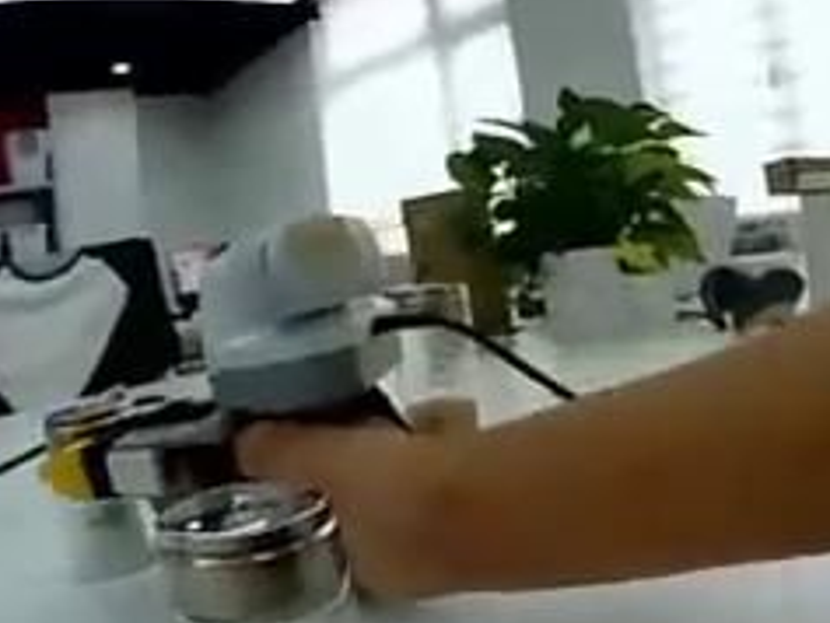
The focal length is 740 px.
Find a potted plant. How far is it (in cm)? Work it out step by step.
Location: (579, 197)
Endpoints: (520, 123), (664, 266)
Size in the image = √((664 − 520)² + (266 − 123)²) = 203 px
Real size ≈ 29.2 cm
Distance = focal length × real size ÷ size in the image = 740 × 29.2 ÷ 203 = 106.4 cm
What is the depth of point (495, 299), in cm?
114.4
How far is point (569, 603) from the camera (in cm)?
28.1
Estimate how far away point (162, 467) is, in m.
0.284
